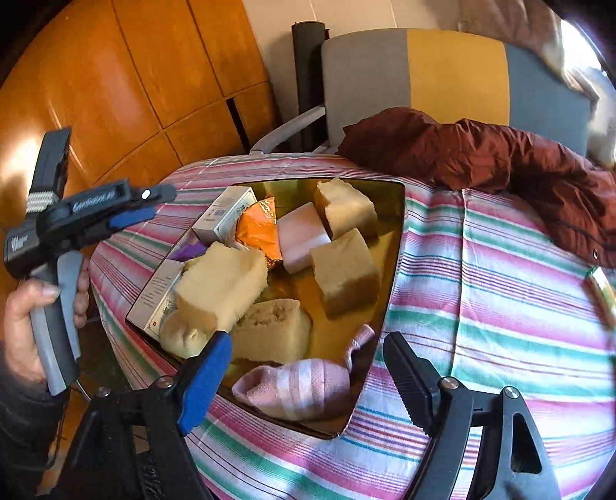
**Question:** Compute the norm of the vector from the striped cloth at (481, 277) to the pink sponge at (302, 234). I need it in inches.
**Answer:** around 8.4 in

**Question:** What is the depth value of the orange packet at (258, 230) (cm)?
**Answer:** around 24.8 cm

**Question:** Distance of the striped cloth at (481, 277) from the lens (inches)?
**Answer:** around 8.3 in

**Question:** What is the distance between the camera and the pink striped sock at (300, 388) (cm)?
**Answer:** around 13.8 cm

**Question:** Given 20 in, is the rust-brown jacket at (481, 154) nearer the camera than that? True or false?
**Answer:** true

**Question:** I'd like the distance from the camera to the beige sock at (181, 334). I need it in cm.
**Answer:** around 20.0 cm

